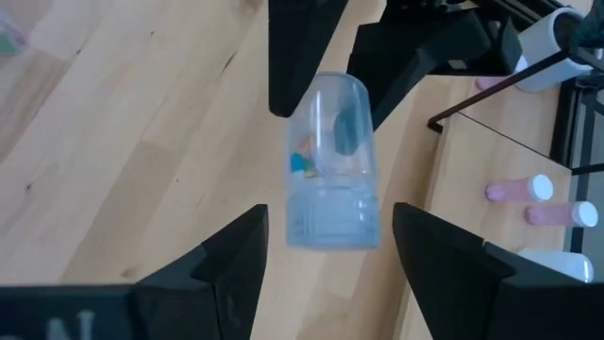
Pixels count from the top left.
To pan the camera from the bottle seen at (334,223) toward the ribbed whitish cap seen at (540,183), which way should it not turn, right or left?
[1] left [2] right
1
An arrow drawn on the photo from the ribbed whitish cap seen at (540,183) to the bottle seen at (334,223) points which way horizontally, left or right?
[1] left [2] right
1
